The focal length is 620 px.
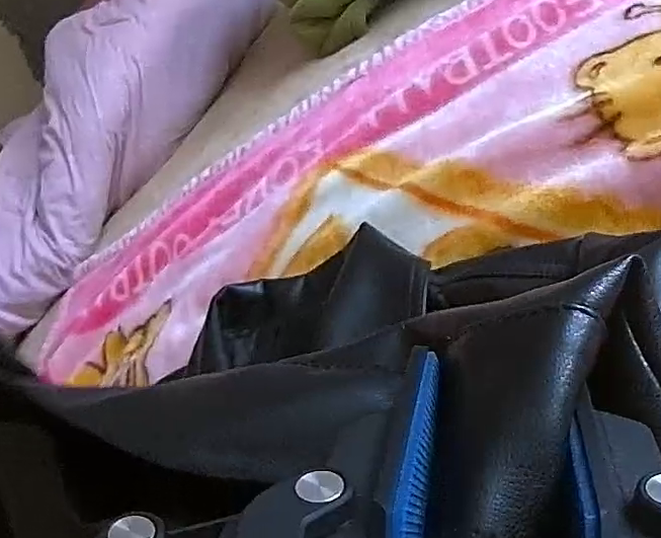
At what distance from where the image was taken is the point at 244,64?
1.097 meters

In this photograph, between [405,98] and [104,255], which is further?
[104,255]

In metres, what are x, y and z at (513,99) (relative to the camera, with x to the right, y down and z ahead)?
(0.128, -0.121, 0.418)

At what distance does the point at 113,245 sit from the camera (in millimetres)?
818

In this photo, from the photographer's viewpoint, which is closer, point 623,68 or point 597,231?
point 597,231

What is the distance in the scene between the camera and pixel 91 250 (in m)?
0.930

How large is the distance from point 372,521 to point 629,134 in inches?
12.01

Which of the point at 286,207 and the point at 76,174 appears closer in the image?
the point at 286,207

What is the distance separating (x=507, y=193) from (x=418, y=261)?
0.232 ft

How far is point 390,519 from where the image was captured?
3.10 inches

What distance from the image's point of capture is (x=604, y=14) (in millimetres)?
419

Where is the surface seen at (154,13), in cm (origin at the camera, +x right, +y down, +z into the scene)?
(-31.0, -40.2, 93.9)

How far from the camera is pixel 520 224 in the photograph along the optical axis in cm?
32.9

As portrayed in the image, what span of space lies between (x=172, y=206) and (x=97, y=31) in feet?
1.375

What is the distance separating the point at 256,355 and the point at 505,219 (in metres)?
0.174

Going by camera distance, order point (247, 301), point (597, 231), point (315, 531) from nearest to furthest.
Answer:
point (315, 531)
point (597, 231)
point (247, 301)

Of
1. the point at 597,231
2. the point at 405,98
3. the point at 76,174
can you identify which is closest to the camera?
the point at 597,231

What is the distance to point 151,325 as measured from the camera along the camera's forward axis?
0.569m

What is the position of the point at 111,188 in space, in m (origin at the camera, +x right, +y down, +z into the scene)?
(-0.357, -0.118, 0.953)

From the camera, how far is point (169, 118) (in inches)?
38.63

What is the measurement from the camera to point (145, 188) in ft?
3.154

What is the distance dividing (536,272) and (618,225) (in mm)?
49

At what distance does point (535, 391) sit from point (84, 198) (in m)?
0.914
